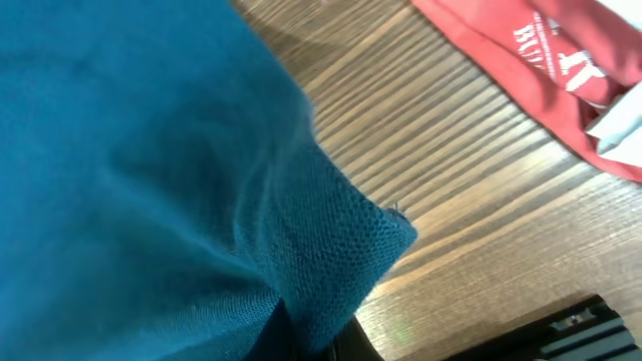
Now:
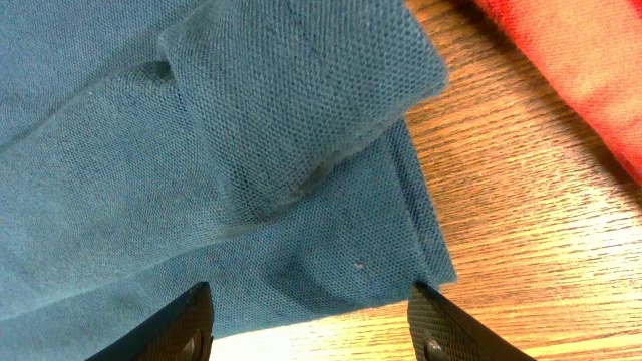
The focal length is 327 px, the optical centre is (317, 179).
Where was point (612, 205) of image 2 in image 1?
out of view
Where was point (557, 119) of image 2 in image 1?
out of view
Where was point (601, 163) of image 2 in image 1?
out of view
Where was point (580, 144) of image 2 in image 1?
out of view
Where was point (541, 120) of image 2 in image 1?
out of view
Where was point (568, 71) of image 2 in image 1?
out of view
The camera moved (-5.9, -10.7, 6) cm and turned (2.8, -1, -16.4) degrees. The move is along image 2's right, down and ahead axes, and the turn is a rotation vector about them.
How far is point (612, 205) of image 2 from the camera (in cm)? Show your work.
Same point in image 1: out of view, so can't triangulate
Estimated depth ≈ 9.8 cm
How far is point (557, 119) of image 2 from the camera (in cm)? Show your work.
Same point in image 1: out of view, so can't triangulate
Estimated depth ≈ 9.4 cm
